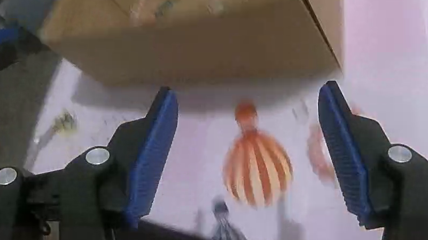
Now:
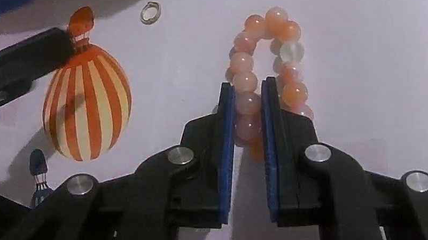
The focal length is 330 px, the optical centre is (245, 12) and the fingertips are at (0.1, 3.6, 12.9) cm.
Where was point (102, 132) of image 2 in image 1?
[272, 189]
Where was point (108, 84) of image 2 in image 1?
[275, 159]
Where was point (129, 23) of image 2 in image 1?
[284, 117]
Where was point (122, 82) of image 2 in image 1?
[285, 158]
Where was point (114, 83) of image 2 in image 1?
[279, 158]
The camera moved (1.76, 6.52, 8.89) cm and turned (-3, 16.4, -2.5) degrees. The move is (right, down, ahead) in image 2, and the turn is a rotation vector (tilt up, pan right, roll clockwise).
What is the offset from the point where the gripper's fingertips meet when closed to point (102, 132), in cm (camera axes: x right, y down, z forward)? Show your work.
Match in image 1: (272, 189)
Lens distortion: too large to triangulate
Depth ≈ 13.9 cm
Right of the camera ≈ -6.8 cm
Down from the camera ≈ 5.7 cm
From the fingertips = (right, down, depth) - fingertips = (-6.8, 5.7, 13.9) - (0.1, 3.6, 12.9) = (-6.9, 2.1, 1.0) cm
Would closing now pinch that exact spot? no
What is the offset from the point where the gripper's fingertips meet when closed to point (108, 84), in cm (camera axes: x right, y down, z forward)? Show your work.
Match in image 1: (275, 159)
Lens distortion: too large to triangulate
Depth ≈ 15.3 cm
Right of the camera ≈ -6.9 cm
Down from the camera ≈ 3.6 cm
From the fingertips = (right, down, depth) - fingertips = (-6.9, 3.6, 15.3) - (0.1, 3.6, 12.9) = (-7.0, 0.0, 2.4) cm
Would closing now pinch that exact spot? no
